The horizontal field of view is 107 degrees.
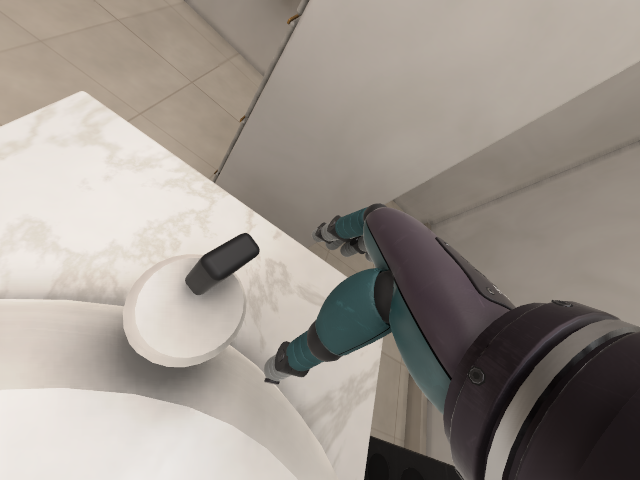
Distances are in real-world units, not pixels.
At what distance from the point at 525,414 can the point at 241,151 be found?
815mm

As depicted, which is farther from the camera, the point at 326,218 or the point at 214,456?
the point at 326,218

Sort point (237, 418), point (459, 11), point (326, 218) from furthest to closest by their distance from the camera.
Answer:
point (326, 218)
point (459, 11)
point (237, 418)

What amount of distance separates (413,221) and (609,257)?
1786 mm

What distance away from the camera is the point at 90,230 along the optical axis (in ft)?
0.874

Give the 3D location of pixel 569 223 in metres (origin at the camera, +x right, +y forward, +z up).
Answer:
(1.502, 1.420, 0.099)

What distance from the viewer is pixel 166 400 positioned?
6.01 inches

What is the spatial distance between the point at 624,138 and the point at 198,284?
2352 mm

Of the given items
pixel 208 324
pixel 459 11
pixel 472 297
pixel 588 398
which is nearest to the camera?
pixel 588 398

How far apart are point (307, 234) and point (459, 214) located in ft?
5.800

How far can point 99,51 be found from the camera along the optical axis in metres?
1.096

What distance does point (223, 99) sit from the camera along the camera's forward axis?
1.439 metres

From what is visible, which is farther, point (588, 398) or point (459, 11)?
point (459, 11)

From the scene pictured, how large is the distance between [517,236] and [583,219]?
31.8 cm

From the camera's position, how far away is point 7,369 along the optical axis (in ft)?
0.412

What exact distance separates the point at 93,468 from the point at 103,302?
17.7cm

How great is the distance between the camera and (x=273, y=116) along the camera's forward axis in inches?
24.40

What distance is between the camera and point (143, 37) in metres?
1.257

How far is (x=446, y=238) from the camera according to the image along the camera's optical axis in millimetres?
2095

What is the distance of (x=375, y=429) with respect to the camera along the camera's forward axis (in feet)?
4.236

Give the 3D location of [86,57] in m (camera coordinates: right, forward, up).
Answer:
(-1.043, 1.053, 0.815)

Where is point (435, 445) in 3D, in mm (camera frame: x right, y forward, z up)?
(639, 1304, -1136)

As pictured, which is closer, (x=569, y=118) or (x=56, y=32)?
(x=56, y=32)
